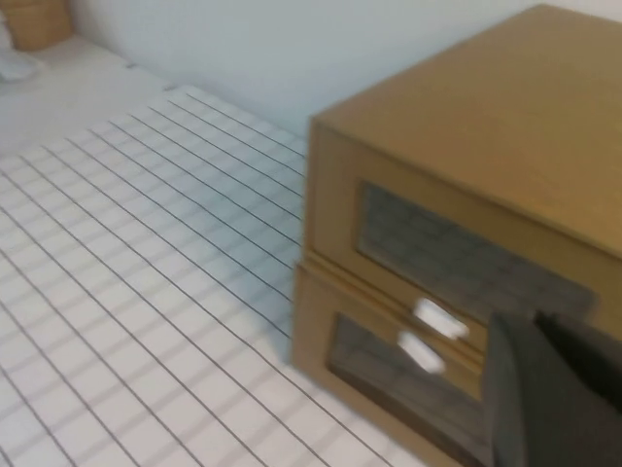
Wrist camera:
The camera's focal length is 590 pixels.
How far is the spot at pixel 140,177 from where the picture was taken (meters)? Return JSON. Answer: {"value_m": 0.898}
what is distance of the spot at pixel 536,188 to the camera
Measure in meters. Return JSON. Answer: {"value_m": 0.363}
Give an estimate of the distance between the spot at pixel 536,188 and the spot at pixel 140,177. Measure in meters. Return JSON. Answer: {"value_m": 0.666}
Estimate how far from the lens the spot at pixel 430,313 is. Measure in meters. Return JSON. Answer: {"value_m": 0.441}
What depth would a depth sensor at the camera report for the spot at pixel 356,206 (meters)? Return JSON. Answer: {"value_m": 0.451}
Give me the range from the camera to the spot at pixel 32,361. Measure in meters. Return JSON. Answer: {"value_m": 0.618}
